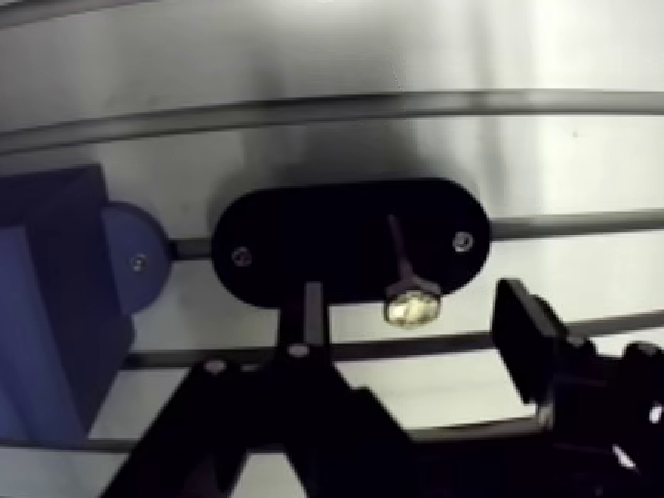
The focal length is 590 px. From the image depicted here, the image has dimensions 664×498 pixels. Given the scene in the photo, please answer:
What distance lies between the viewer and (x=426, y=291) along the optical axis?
17.5 cm

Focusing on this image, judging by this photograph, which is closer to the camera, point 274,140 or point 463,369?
point 274,140

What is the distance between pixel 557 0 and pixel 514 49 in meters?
0.026

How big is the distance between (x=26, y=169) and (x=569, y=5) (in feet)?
0.711

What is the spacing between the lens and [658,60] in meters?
0.200

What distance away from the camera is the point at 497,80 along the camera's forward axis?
0.203m

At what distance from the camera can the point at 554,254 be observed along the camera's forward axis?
23.0 centimetres

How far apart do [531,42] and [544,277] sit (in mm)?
95

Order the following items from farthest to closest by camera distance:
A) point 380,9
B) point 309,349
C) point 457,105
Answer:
1. point 457,105
2. point 380,9
3. point 309,349

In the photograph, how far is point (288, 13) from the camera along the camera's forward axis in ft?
0.628

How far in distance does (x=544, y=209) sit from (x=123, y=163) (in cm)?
16.3

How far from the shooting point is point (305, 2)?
7.49 inches

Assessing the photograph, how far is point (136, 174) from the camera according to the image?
0.211 metres

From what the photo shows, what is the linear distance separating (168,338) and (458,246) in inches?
4.85

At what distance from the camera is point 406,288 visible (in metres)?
0.176

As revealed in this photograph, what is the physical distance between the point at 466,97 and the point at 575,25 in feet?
0.169

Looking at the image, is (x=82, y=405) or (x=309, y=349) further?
(x=82, y=405)

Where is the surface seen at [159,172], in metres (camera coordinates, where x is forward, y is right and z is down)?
(0.211, -0.064, -0.028)

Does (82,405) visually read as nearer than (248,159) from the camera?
Yes

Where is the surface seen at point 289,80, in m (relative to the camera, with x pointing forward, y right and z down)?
(0.200, -0.015, -0.059)

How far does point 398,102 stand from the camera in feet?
0.693

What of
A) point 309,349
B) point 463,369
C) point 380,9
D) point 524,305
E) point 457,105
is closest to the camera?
point 309,349

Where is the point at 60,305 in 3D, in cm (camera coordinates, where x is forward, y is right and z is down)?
(16.5, -8.2, 1.7)
